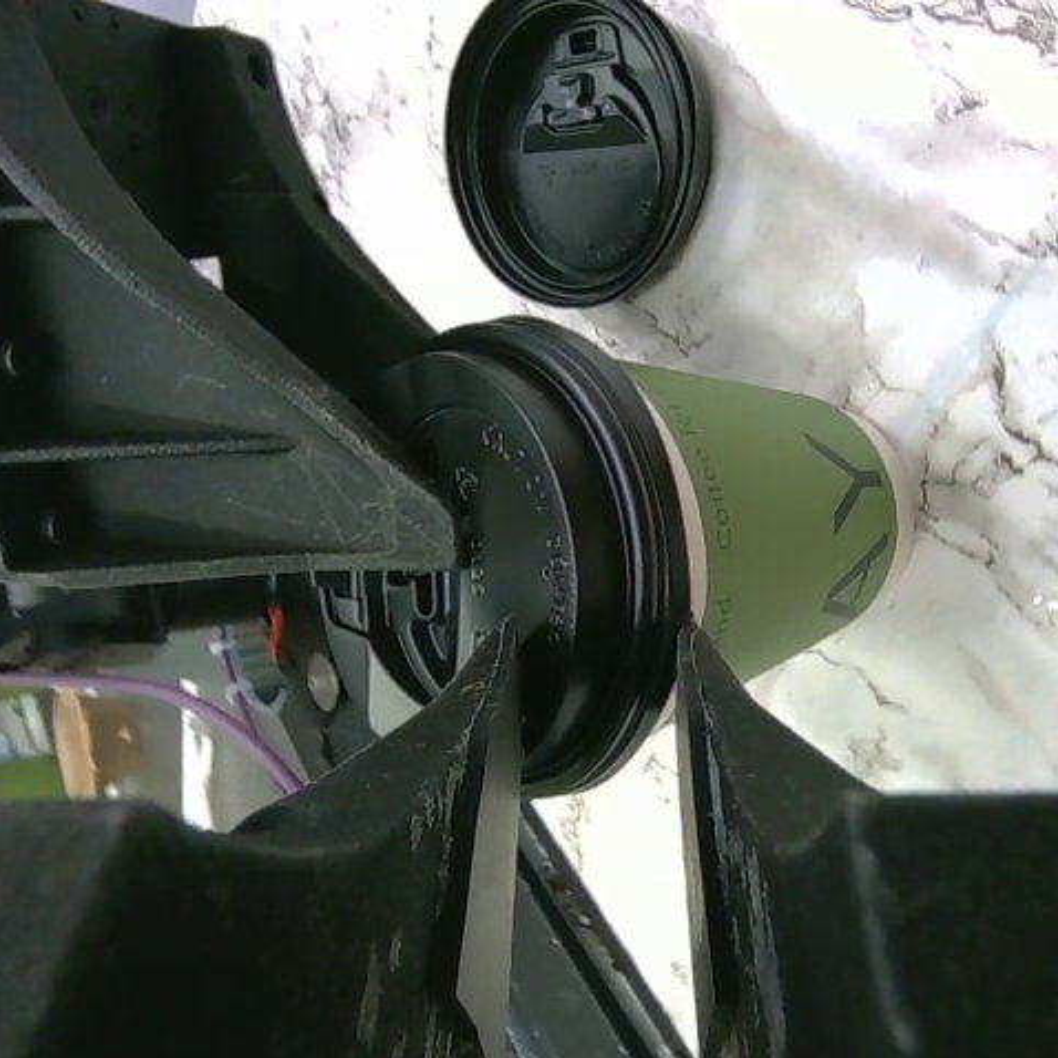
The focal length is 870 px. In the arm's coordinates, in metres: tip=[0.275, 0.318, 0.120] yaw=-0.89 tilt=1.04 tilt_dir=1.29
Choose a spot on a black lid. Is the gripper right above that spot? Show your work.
Black lid: at (578, 133)
Where the gripper would land: (852, 594)
Gap right in the image ≈ -0.098 m
Gap up in the image ≈ 0.133 m
Image right, in the arm's axes = (cos(yaw), sin(yaw)) = (cos(-0.89), sin(-0.89)) = (0.629, -0.777)
Image up, in the arm's axes = (-sin(yaw), cos(yaw)) = (0.777, 0.629)
Move = gap right × image right + gap up × image up = -0.098 × (0.629, -0.777) + 0.133 × (0.777, 0.629) = (0.042, 0.160) m
Goal = tip + move = (0.275, 0.318) + (0.042, 0.160) = (0.317, 0.478) m
Distance to move = √(0.042² + 0.160²) = 0.165 m
Lined up (within 0.02 m)? 0.165 ≥ 0.02, so no
